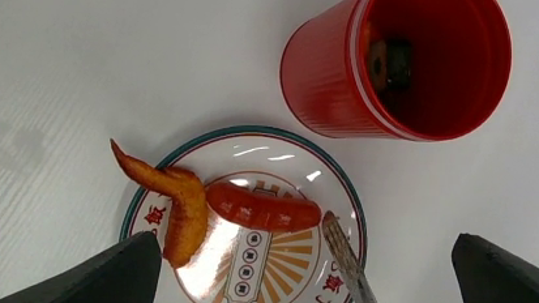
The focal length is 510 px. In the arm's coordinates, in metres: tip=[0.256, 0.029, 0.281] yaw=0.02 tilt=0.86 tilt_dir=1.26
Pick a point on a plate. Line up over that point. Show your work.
Plate: pixel (257, 298)
Going straight down, the gripper lands at: (195, 185)
Offset right in the image ≈ 0.054 m
Offset up in the image ≈ -0.097 m
Image right, in the arm's axes = (cos(yaw), sin(yaw)) = (cos(0.02), sin(0.02)) = (1.000, 0.020)
Image up, in the arm's axes = (-sin(yaw), cos(yaw)) = (-0.020, 1.000)
Move = offset right * image right + offset up * image up = 0.054 * (1.000, 0.020) + (-0.097) * (-0.020, 1.000) = (0.056, -0.096) m
New position = tip + move = (0.256, 0.029) + (0.056, -0.096) = (0.312, -0.067) m
Distance to move = sqrt(0.056^2 + (-0.096)^2) = 0.111 m
Already lined up (within 0.02 m)? 0.111 >= 0.02, so no
